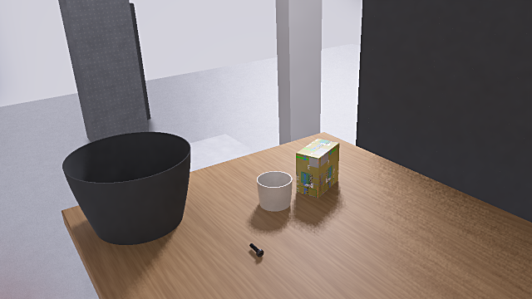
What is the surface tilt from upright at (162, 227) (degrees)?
15
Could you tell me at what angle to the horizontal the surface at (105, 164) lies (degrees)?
79
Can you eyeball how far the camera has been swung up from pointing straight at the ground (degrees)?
66
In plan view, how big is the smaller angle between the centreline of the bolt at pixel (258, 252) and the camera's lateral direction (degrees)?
57
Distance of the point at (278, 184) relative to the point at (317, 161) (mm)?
86
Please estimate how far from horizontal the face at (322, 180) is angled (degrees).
90
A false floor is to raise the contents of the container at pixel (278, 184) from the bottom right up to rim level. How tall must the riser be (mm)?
41
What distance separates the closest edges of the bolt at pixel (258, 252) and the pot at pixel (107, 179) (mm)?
129
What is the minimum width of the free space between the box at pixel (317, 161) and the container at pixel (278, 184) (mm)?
24
